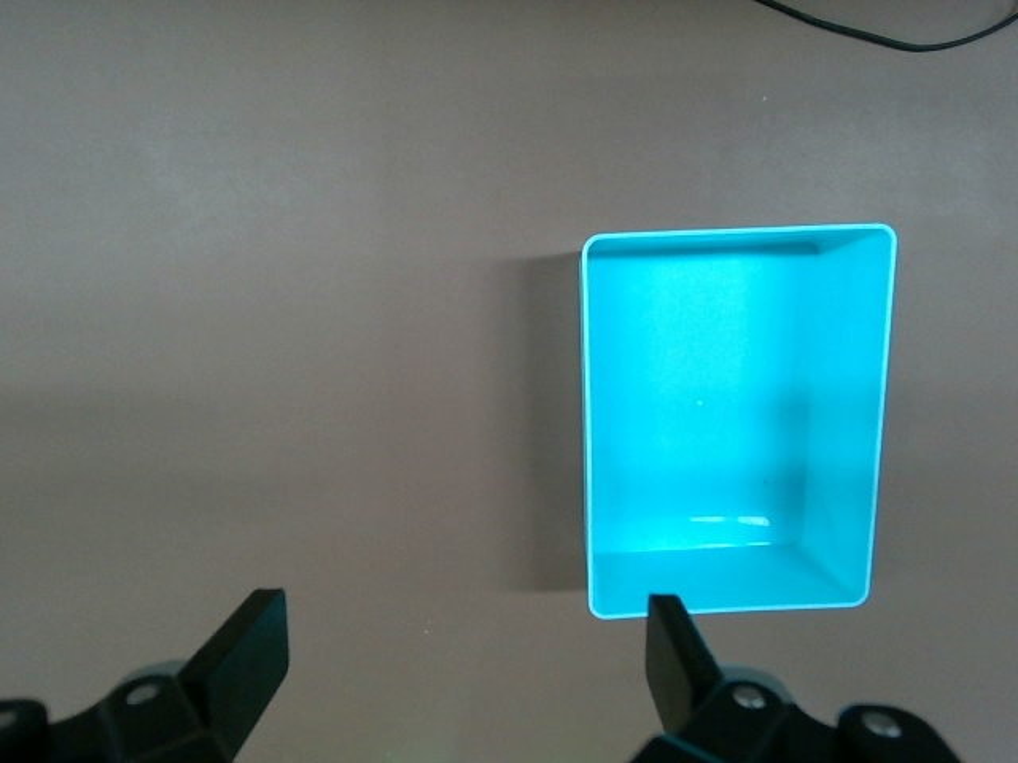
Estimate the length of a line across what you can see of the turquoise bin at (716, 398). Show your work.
Real size ≈ 25.6 cm
Opposite edges: (584, 424), (883, 419)
Apparent size = √((883 − 584)² + (424 − 419)²) = 299 px
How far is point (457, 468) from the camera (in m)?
0.60
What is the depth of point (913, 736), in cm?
9.3
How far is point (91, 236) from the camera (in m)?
0.56
